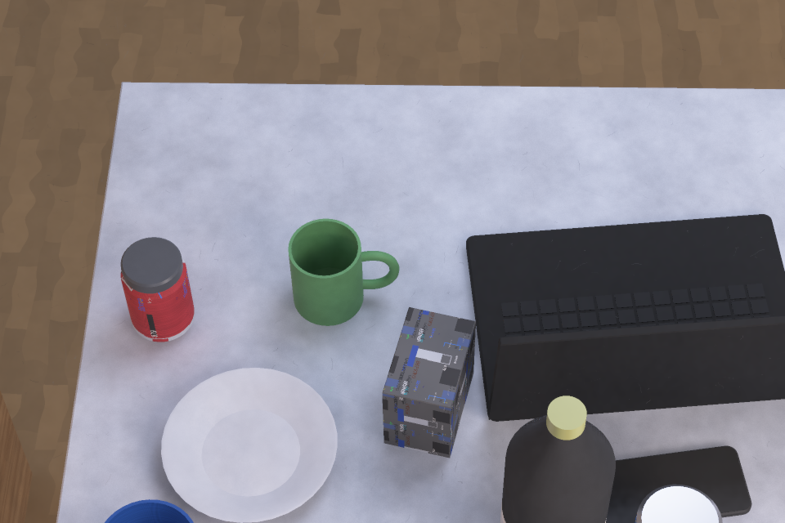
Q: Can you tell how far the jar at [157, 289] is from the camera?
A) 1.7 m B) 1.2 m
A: A)
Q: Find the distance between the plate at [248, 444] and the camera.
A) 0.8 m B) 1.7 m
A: B)
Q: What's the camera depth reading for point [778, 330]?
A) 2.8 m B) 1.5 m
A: B)
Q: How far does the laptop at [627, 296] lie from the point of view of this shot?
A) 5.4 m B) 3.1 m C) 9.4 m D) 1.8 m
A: D)
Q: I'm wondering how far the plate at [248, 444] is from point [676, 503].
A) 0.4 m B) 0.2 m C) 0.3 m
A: A)
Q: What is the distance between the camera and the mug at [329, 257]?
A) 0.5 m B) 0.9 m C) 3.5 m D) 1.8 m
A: D)
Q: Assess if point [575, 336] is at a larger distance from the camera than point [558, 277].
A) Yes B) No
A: B)
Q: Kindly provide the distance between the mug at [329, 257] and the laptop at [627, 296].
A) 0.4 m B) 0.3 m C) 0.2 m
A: B)
